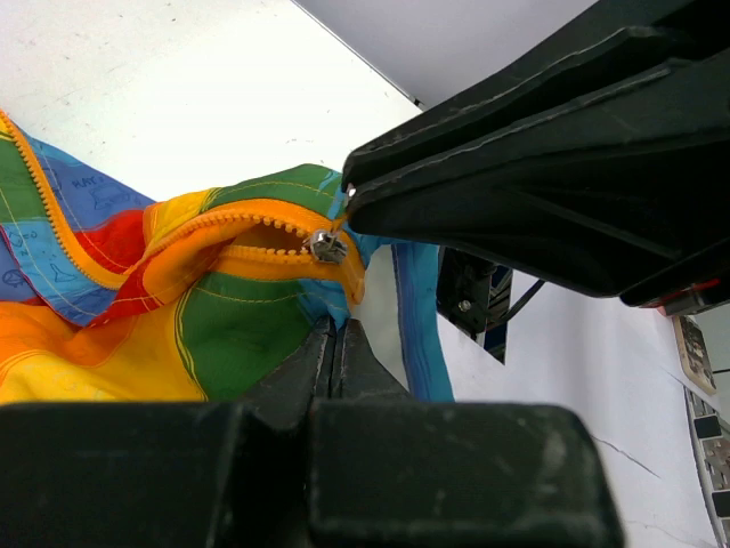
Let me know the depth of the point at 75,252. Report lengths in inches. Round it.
About 10 in.
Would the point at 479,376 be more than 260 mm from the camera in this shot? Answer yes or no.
yes
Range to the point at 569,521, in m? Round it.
Around 0.03 m.
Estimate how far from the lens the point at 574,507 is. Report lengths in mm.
I'd estimate 30 mm.
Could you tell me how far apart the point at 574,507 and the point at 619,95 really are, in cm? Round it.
Close to 8 cm.
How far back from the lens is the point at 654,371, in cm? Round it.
Maybe 66 cm.
